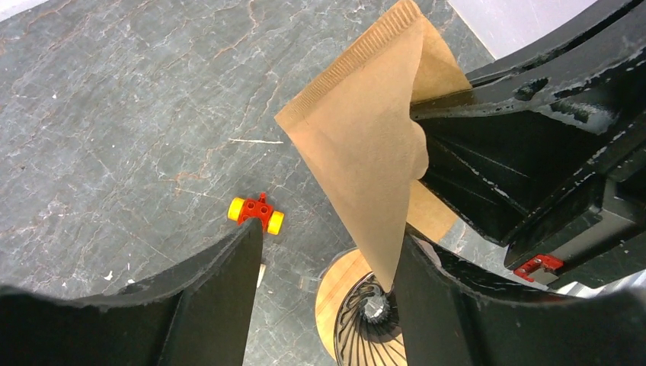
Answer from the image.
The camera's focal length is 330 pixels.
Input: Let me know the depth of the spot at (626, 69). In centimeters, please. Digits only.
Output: 7.1
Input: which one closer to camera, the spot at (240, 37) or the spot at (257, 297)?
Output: spot at (257, 297)
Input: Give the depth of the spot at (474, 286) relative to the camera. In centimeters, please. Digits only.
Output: 7.6
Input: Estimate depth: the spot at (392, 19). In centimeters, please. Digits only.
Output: 11.3
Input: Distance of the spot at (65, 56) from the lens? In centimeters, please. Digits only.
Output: 41.5
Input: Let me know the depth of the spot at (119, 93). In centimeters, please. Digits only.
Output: 41.5
